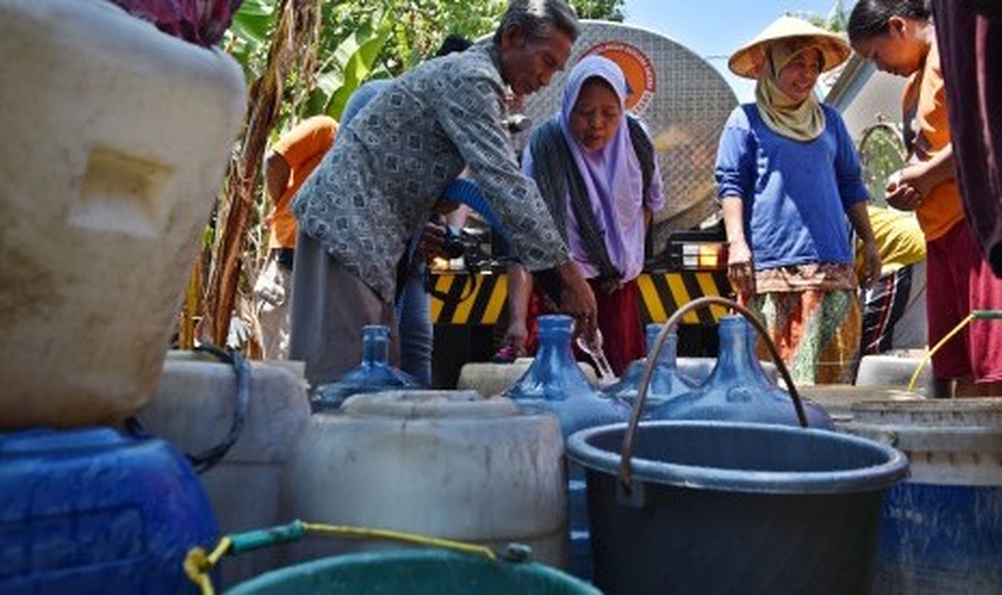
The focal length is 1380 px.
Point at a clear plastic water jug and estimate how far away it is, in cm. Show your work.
Location: (738, 389)
Endpoints: (647, 408), (826, 412)
Apparent size = sqrt((826 - 647)**2 + (412 - 408)**2) = 179 px
Physical size ~ 30.1 cm
Distance from the camera = focal length * physical size / apparent size = 1380 * 30.1 / 179 = 232.1 cm
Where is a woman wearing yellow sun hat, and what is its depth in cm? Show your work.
Location: (794, 203)
Endpoints: (776, 22), (815, 380)
Apparent size = sqrt((815 - 776)**2 + (380 - 22)**2) = 360 px
Physical size ~ 104.8 cm
Distance from the camera = focal length * physical size / apparent size = 1380 * 104.8 / 360 = 401.7 cm
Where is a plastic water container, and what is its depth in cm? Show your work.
Location: (432, 473)
Endpoints: (289, 466), (565, 477)
Apparent size = sqrt((565 - 289)**2 + (477 - 466)**2) = 276 px
Physical size ~ 39.3 cm
Distance from the camera = focal length * physical size / apparent size = 1380 * 39.3 / 276 = 196.5 cm
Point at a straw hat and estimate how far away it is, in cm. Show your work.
Location: (787, 31)
Endpoints: (731, 57), (843, 39)
Apparent size = sqrt((843 - 731)**2 + (57 - 39)**2) = 113 px
Physical size ~ 34.0 cm
Distance from the camera = focal length * physical size / apparent size = 1380 * 34.0 / 113 = 415.2 cm
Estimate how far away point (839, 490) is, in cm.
188.4
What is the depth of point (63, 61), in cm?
179.8
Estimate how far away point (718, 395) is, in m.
2.311
